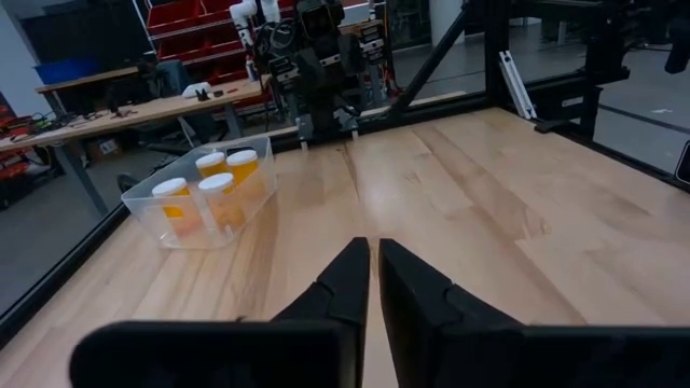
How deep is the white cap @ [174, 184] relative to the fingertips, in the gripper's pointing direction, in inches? Roughly 14.0 in.
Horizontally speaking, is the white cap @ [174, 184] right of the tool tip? No.
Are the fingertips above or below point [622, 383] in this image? Above.
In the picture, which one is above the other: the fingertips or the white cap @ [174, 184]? The white cap @ [174, 184].
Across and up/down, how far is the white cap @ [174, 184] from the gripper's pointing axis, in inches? Left 9.8 in / down 3.6 in.
